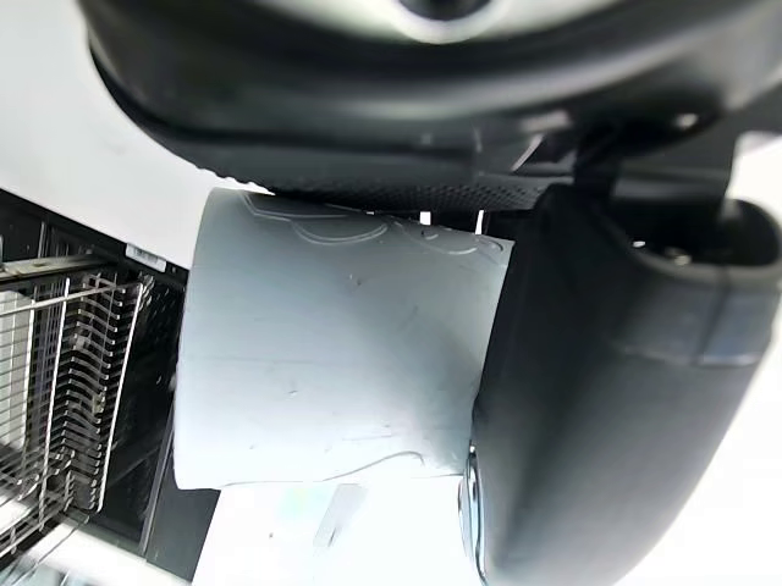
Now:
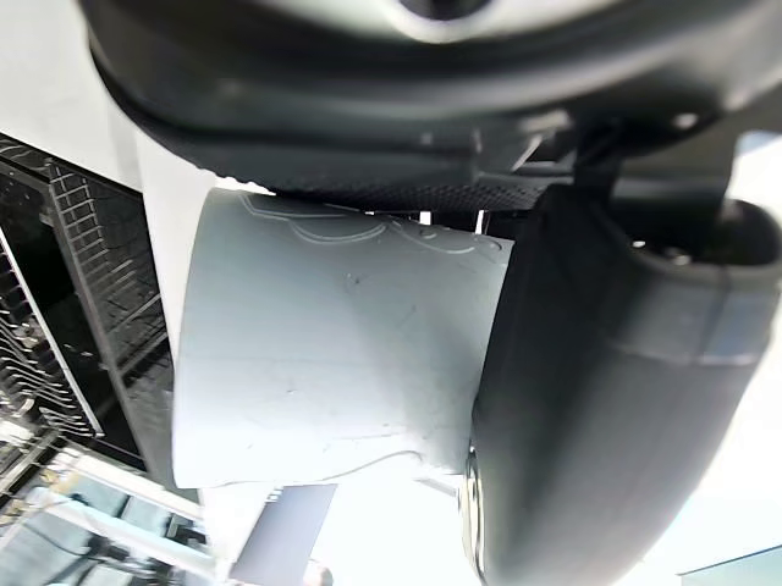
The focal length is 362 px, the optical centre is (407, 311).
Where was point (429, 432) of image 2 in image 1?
moved
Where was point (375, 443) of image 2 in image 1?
moved
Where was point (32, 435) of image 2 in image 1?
[26, 513]
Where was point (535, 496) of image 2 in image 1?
on the gripper
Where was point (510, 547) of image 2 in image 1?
on the gripper
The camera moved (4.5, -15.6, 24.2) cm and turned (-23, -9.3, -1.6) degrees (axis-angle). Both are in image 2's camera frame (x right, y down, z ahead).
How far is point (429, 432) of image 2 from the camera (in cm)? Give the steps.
In image 1: it moved, so can't triangulate
Depth by eye: about 7.2 cm
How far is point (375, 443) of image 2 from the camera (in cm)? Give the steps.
In image 1: it moved, so can't triangulate
Depth by eye: about 7.0 cm
